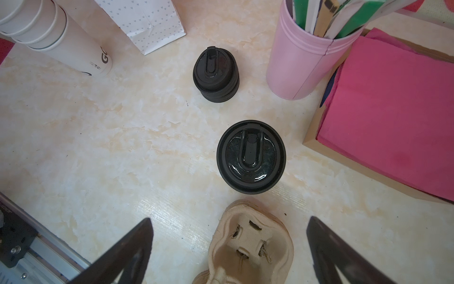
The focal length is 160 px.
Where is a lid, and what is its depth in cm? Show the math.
Location: (251, 149)
Edge pixels: (216, 157), (285, 157)
Apparent size = 285 - 216 = 69 px
Real size ~ 8.7 cm
Distance = focal length * real size / apparent size = 160 * 8.7 / 69 = 20.2 cm
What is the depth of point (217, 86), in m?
0.29
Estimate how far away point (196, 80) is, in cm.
30.8
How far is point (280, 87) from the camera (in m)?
0.30
